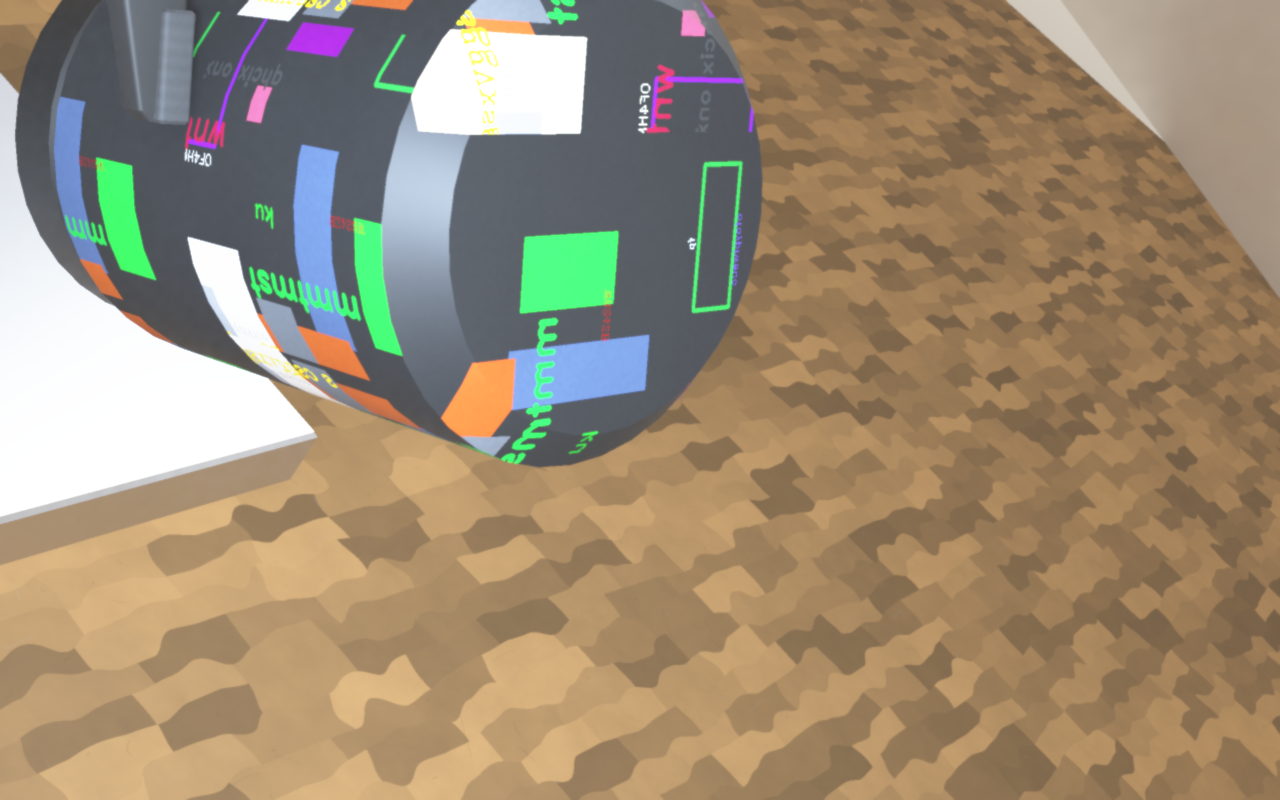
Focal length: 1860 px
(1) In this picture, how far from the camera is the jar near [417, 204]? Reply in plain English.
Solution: The jar near [417, 204] sits about 23.3 centimeters away.
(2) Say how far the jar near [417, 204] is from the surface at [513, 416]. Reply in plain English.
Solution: Approximately 3.3 centimeters.
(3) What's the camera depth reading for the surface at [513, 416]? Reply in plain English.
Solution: 25.0 centimeters from the camera.
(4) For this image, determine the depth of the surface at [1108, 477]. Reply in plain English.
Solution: Depth: 297.1 centimeters.
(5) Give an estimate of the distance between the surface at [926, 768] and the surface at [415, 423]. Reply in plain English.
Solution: Roughly 188.8 centimeters.
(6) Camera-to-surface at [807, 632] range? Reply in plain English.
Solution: I'd estimate 213.7 centimeters.
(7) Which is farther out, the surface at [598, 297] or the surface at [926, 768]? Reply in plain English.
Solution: The surface at [926, 768].
